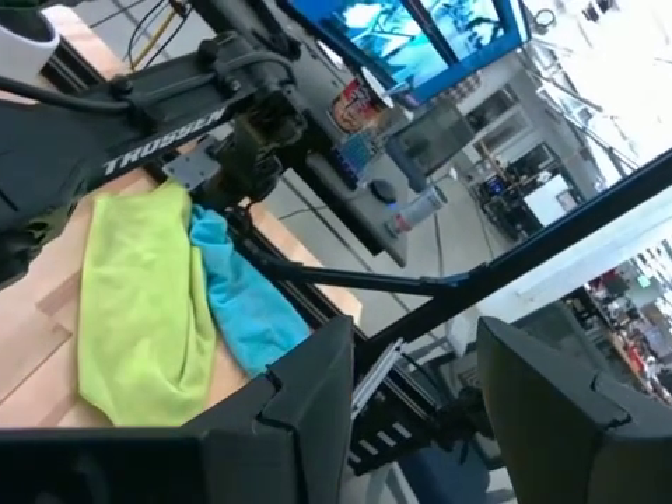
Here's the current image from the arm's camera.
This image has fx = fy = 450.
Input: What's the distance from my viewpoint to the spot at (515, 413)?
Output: 8.0 cm
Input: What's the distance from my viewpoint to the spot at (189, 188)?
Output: 69.8 cm
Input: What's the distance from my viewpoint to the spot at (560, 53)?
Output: 429.6 cm
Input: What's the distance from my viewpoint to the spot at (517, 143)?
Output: 447.9 cm
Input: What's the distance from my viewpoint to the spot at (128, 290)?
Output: 52.8 cm
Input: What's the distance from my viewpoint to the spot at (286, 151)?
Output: 105.7 cm
